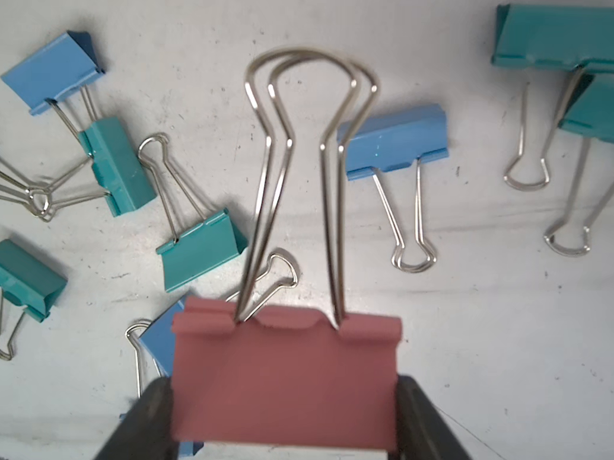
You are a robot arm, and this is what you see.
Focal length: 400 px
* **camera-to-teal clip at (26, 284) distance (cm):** 24.3
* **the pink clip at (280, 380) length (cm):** 4.6
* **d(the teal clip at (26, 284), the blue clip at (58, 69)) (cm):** 12.3
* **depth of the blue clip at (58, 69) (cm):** 22.1
